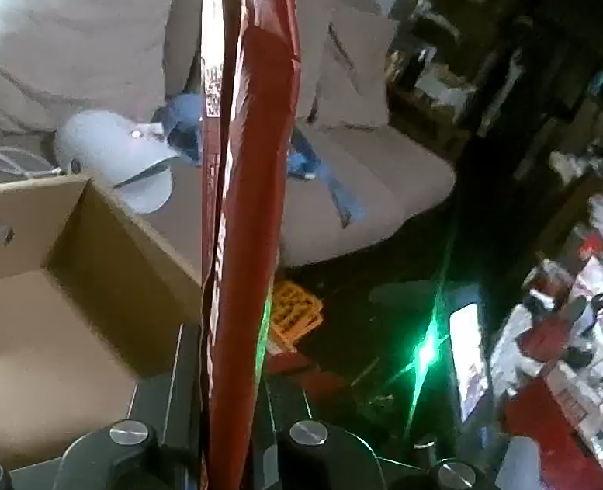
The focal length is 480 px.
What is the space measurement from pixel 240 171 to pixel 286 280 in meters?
1.240

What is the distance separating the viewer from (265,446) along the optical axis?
7.7 centimetres

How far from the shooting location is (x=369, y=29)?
1.697 metres

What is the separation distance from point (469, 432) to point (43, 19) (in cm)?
89.8

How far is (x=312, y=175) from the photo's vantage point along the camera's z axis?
1.115 m

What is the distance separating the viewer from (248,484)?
0.072 meters

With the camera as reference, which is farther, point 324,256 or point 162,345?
point 324,256

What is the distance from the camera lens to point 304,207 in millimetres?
1037

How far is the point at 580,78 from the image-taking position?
11.163ft

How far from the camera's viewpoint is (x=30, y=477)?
6.2 cm

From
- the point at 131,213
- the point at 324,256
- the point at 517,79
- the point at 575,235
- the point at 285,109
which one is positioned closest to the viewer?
the point at 285,109

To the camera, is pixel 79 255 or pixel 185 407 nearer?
pixel 185 407

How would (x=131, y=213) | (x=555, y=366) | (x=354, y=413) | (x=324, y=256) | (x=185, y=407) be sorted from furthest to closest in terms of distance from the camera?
(x=324, y=256)
(x=555, y=366)
(x=131, y=213)
(x=354, y=413)
(x=185, y=407)

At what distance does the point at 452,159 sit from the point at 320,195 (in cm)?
109.6

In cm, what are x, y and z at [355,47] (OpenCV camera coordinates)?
(21.7, -70.8, 163.9)

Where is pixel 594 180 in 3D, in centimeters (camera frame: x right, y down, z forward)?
(106.6, -20.8, 147.8)

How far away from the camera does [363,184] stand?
1.323m

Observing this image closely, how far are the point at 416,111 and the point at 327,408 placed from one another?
6.386 ft

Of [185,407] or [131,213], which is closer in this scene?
[185,407]

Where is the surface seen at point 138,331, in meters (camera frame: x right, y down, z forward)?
(-0.144, 0.079, 0.408)

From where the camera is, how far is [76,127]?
71.7cm

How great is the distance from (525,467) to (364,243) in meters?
1.036

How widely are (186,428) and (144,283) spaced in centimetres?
33.2
